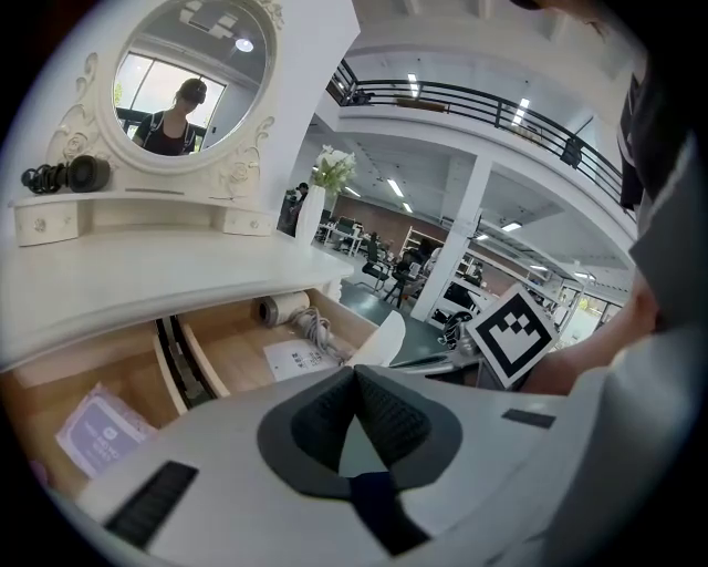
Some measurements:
the spot at pixel column 406, row 167 distance from viewpoint (feet) ... 10.6
nearer of the spot at pixel column 506, row 299 and the spot at pixel column 401, row 225 ... spot at pixel column 506, row 299
Euclidean distance the spot at pixel column 377, row 269 to the spot at pixel column 406, row 167 (feet) ... 7.9
greater camera distance (the spot at pixel column 485, row 174, the spot at pixel column 349, row 350) ... spot at pixel column 485, row 174
camera range to the spot at pixel column 455, row 145 (feet) ... 5.3
